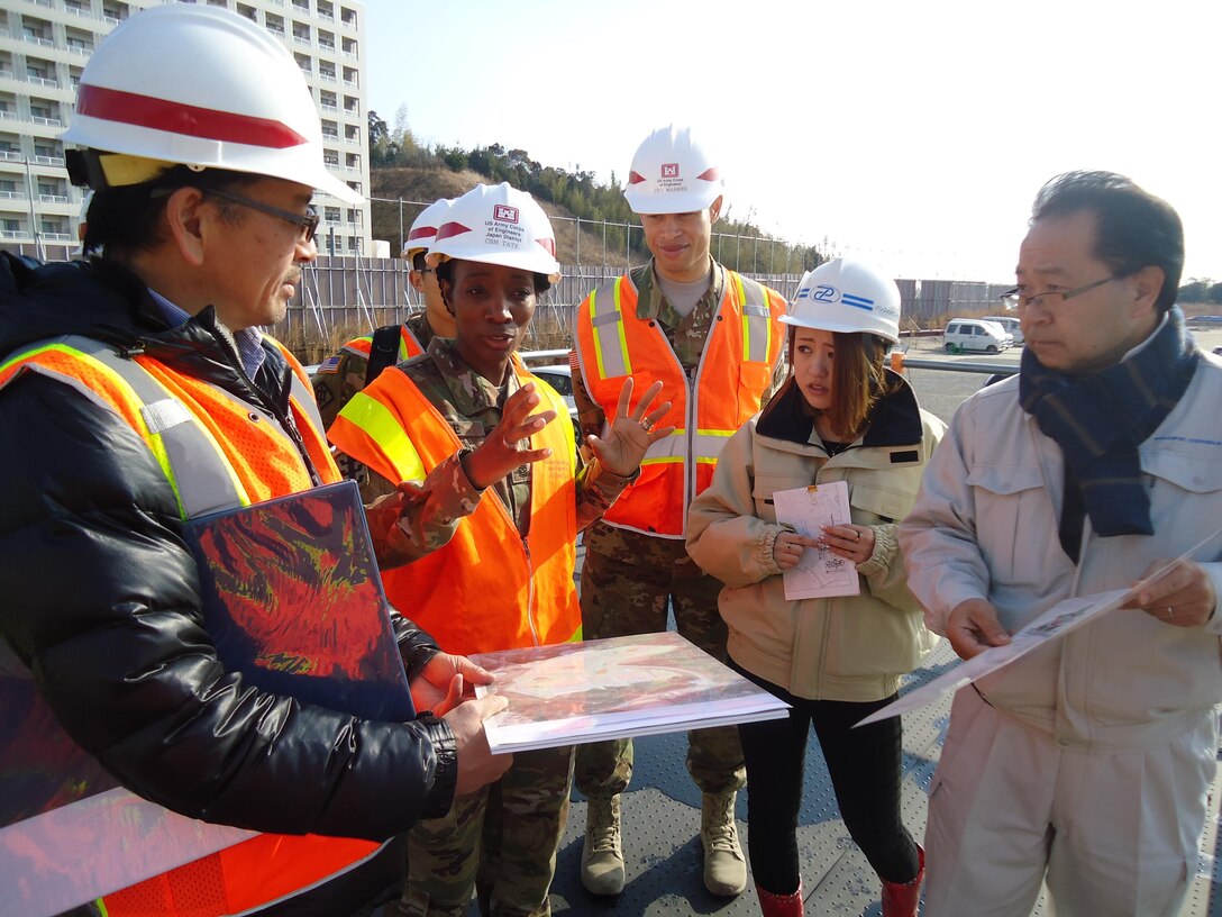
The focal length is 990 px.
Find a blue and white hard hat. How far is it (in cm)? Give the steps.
Position in the image: (847, 300)
Endpoints: (794, 294), (899, 305)
Span in pixels = sqrt((899 - 794)^2 + (305 - 294)^2) = 106 px
True span: about 19.4 cm
Depth = focal length * true span / span in pixels = 990 * 19.4 / 106 = 181.2 cm
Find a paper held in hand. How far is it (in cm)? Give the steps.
Position in the image: (614, 691)
Endpoints: (477, 696), (781, 700)
Span in pixels = sqrt((781 - 477)^2 + (700 - 696)^2) = 304 px
True span: about 38.0 cm
Depth = focal length * true span / span in pixels = 990 * 38.0 / 304 = 123.8 cm
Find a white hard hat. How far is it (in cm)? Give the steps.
Position in the image: (498, 232)
Endpoints: (441, 224), (555, 239)
Span in pixels = sqrt((555 - 441)^2 + (239 - 224)^2) = 115 px
True span: about 20.8 cm
Depth = focal length * true span / span in pixels = 990 * 20.8 / 115 = 179.1 cm
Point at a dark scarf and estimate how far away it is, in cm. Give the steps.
Position in the image: (1111, 421)
Endpoints: (1092, 525), (1172, 307)
Span in pixels = sqrt((1172 - 1092)^2 + (525 - 307)^2) = 232 px
True span: about 32.7 cm
Depth = focal length * true span / span in pixels = 990 * 32.7 / 232 = 139.5 cm
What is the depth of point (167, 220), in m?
1.110
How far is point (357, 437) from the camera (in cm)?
163.9
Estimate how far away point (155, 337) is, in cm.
107.6
